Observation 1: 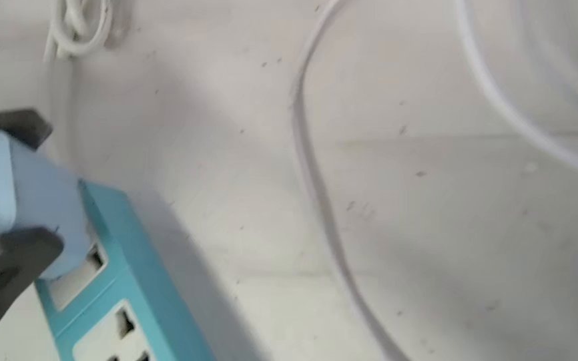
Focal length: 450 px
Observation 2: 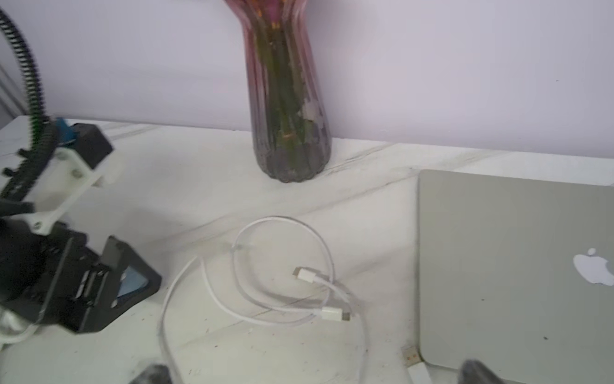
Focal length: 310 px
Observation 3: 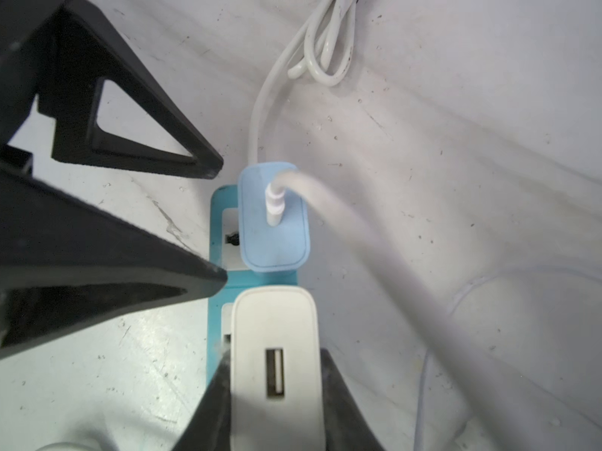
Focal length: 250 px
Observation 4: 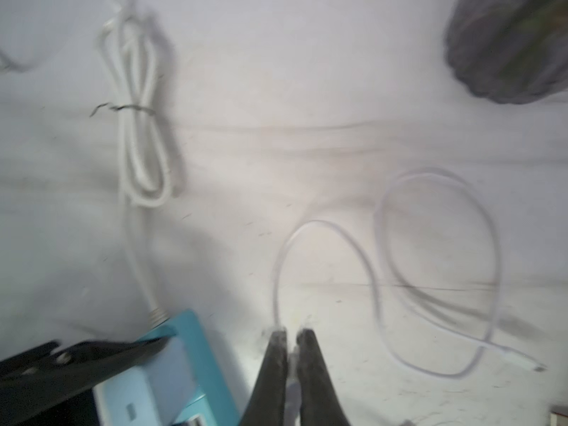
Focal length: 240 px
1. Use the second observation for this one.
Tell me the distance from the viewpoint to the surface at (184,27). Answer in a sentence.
The camera's distance to the surface at (184,27) comes out to 44cm.
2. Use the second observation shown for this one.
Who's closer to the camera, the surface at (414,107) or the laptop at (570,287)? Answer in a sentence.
Between the surface at (414,107) and the laptop at (570,287), the lens is nearest to the laptop at (570,287).
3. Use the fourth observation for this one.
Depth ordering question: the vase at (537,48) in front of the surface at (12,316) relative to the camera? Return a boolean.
True
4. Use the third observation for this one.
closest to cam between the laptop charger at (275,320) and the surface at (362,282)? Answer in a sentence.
Depth-wise, of the laptop charger at (275,320) and the surface at (362,282), the nearer is the laptop charger at (275,320).
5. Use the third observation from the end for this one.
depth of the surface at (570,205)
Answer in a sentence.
Looking through the camera, the surface at (570,205) is about 34cm away.
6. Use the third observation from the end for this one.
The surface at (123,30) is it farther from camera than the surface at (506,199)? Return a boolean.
True
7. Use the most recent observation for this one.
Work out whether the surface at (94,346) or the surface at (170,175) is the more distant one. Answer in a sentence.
Out of the surface at (94,346) and the surface at (170,175), the one further from the camera is the surface at (170,175).
